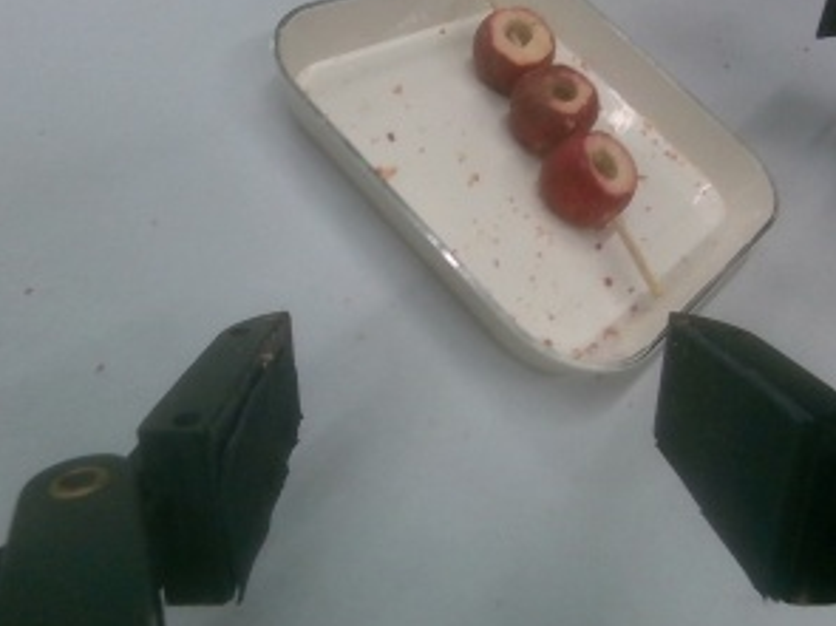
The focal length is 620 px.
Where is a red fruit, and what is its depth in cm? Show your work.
Position in the image: (514, 38)
Edge pixels: (477, 69), (543, 21)
Size in pixels = √((543 - 477)² + (69 - 21)²) = 82 px
Physical size ≈ 3.0 cm
Depth = focal length × physical size / size in pixels = 620 × 3.0 / 82 = 22.7 cm
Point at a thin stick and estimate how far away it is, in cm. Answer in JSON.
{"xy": [622, 230], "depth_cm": 21.0}
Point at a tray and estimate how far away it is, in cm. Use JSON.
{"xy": [392, 106], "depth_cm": 20.9}
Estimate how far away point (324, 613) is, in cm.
12.8
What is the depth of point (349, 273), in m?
0.173
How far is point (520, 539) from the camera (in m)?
0.150
